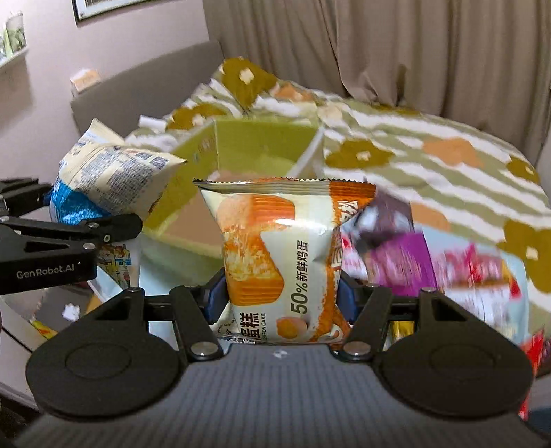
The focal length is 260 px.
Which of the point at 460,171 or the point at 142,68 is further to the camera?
the point at 142,68

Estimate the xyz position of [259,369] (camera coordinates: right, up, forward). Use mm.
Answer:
(-4, -33, 51)

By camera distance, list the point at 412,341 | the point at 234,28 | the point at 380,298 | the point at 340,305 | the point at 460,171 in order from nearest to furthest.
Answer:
the point at 412,341
the point at 380,298
the point at 340,305
the point at 460,171
the point at 234,28

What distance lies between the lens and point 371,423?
34 mm

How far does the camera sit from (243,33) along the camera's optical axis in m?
1.31

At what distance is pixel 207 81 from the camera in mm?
1418

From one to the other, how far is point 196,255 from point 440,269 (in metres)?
0.29

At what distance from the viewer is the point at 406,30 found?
2.755 ft

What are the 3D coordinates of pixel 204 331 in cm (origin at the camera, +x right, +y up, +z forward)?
(-2.0, -3.0, 6.7)

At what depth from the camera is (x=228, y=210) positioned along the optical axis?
4.59 inches

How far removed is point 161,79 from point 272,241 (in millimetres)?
1444

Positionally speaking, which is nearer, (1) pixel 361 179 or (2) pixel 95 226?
(2) pixel 95 226

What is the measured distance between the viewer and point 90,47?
79.3 cm

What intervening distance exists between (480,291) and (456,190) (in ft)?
1.99

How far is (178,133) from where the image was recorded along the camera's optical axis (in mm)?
947

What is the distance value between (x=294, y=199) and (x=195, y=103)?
1309 mm

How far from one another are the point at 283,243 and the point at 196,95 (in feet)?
4.78

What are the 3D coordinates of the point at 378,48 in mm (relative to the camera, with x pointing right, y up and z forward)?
(517, 874, 1001)

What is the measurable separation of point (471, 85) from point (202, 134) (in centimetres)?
131.5

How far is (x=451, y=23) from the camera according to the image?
74.0 centimetres

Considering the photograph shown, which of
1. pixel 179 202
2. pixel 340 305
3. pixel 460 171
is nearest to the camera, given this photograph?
pixel 340 305

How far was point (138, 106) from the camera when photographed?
3.585 ft

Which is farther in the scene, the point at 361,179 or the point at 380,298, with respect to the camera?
the point at 361,179
